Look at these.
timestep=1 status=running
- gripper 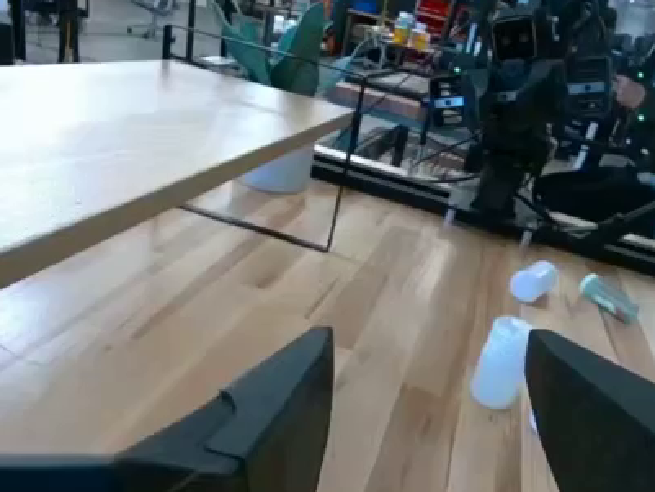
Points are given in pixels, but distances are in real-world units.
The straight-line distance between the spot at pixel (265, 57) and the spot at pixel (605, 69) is 367 mm.
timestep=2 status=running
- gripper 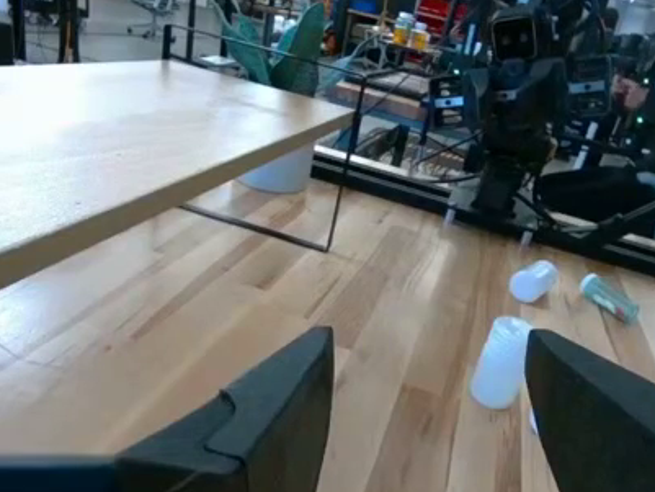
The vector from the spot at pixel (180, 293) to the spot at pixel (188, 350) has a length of 76 mm.
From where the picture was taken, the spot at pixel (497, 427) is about 341 mm away.
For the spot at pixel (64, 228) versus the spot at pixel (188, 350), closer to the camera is the spot at pixel (64, 228).
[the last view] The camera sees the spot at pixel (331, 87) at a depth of 649 mm.
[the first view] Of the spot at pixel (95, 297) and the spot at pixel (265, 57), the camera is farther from the spot at pixel (265, 57).
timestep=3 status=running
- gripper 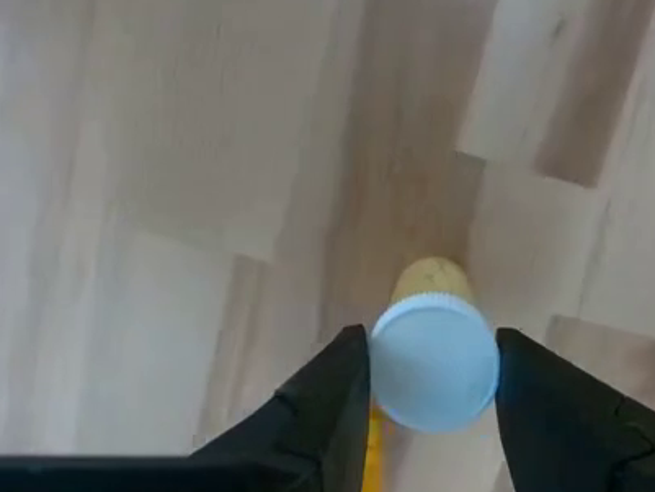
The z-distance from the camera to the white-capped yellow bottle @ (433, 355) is 96 mm.
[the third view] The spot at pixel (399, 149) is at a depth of 151 mm.
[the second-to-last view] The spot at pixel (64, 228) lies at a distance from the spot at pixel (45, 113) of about 139 mm.
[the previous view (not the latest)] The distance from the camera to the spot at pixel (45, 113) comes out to 292 mm.
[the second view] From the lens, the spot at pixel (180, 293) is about 432 mm away.
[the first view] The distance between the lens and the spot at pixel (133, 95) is 365 mm.
